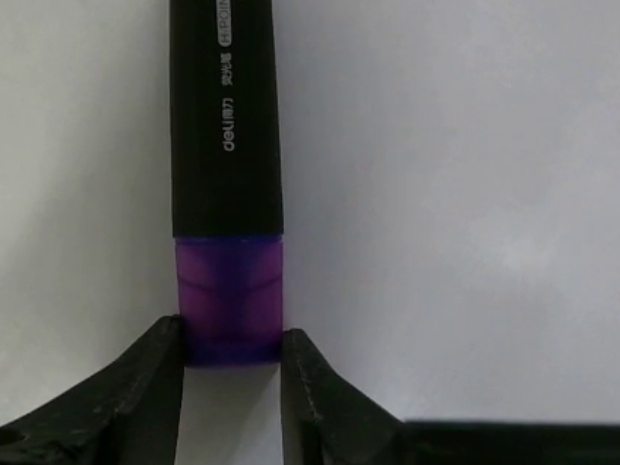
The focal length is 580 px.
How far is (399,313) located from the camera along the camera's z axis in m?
0.158

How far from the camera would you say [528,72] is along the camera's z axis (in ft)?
0.537

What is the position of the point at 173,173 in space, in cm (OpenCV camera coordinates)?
(-3.3, -1.4, 13.6)

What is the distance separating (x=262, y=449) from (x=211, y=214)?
66 millimetres

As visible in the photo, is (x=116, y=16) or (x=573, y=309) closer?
(x=116, y=16)

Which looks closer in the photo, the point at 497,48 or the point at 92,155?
the point at 92,155

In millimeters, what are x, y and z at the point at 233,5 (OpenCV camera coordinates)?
(-18, -53, 136)

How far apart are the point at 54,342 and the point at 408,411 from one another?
0.317ft

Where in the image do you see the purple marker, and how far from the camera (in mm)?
[225,136], 134 mm

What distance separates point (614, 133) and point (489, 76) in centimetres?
4.0

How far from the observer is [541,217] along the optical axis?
16.6 centimetres

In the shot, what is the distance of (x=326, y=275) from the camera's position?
0.153m

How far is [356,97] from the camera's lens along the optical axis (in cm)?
15.4

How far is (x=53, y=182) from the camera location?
0.452ft

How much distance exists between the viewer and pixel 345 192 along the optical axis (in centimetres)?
15.4

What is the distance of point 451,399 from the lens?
0.530ft

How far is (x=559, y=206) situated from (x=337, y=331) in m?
0.071
